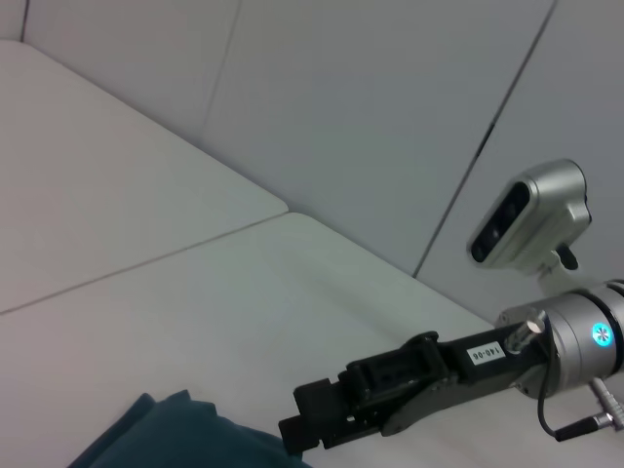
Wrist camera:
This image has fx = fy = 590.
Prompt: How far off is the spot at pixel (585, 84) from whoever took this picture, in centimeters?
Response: Looks like 64.5 cm.

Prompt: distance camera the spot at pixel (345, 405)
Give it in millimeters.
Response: About 353 mm.

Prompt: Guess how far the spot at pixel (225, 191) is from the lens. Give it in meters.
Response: The depth is 0.796 m.

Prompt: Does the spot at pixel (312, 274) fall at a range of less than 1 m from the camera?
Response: Yes

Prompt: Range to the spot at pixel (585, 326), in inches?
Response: Depth: 14.6 in.

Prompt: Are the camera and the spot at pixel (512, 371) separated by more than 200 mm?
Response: Yes

